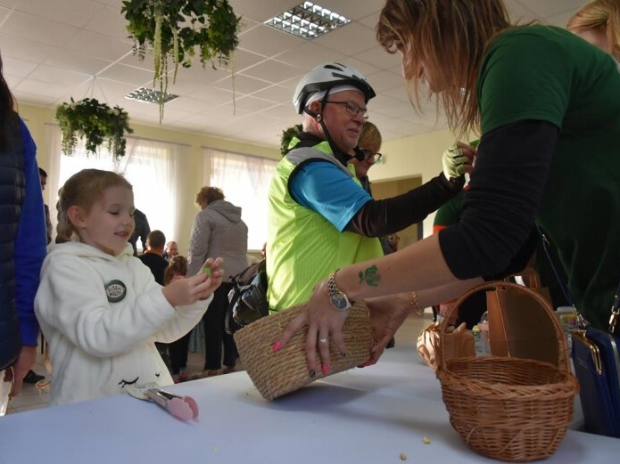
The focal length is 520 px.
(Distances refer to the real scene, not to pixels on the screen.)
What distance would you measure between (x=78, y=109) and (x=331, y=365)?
5386 mm

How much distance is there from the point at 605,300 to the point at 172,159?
856 cm

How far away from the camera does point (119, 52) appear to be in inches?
218

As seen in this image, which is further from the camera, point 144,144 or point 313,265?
point 144,144

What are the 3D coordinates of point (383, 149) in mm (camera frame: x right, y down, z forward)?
(1366, -1551, 9796)

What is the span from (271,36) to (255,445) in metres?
5.00

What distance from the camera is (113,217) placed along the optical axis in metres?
1.51

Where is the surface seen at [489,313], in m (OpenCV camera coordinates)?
(0.45, 0.20, 1.32)

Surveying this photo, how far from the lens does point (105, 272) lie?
145 cm

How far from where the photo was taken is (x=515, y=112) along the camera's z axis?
2.39 ft

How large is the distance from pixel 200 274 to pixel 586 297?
84 cm

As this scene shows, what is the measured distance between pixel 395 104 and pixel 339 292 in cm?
688

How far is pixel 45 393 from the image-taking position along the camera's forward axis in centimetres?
357

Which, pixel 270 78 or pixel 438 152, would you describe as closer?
pixel 270 78

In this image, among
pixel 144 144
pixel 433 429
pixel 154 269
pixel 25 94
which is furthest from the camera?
pixel 144 144

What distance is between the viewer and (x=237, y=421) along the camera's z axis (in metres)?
0.92

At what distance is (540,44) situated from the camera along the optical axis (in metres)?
0.77

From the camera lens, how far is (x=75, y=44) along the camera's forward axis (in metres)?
5.34

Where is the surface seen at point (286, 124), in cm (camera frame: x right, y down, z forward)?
(-38, -175, 844)

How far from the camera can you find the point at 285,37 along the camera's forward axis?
207 inches

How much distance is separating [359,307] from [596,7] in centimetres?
133

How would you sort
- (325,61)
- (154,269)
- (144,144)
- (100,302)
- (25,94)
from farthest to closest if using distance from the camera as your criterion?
(144,144), (25,94), (325,61), (154,269), (100,302)

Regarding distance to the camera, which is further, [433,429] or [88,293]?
[88,293]
